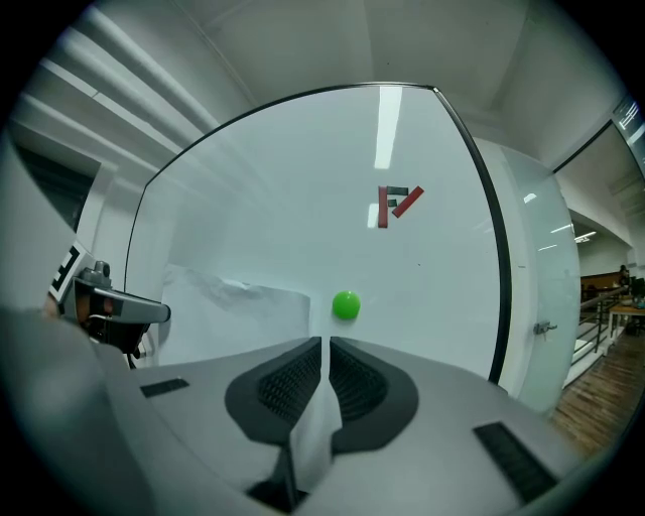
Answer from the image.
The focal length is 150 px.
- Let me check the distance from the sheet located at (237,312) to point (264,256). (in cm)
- 9.0cm
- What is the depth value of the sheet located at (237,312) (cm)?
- 19.0cm
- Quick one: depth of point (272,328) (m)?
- 0.176m
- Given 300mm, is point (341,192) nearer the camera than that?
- yes
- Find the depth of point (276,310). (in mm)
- 179mm
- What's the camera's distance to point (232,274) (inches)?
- 8.1in
